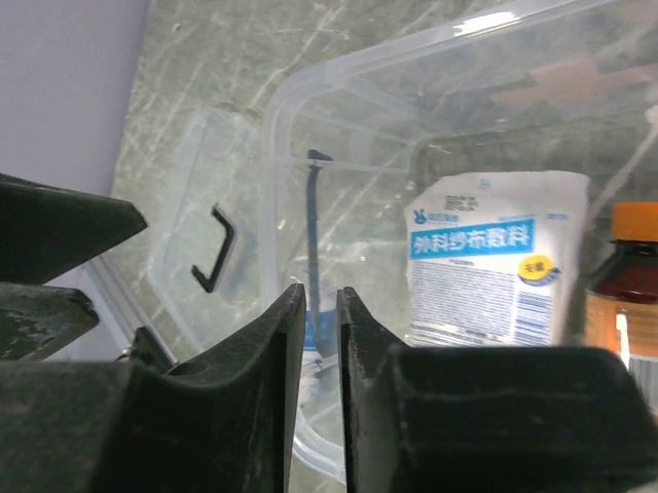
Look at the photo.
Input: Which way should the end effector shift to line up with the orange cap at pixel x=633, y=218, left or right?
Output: For the orange cap at pixel x=633, y=218, it's right.
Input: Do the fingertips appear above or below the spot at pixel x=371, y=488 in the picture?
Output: In the picture, the fingertips are above the spot at pixel x=371, y=488.
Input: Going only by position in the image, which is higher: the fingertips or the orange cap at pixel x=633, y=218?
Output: In the image, the orange cap at pixel x=633, y=218 appears higher than the fingertips.
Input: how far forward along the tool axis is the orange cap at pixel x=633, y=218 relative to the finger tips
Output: Still 32 mm.
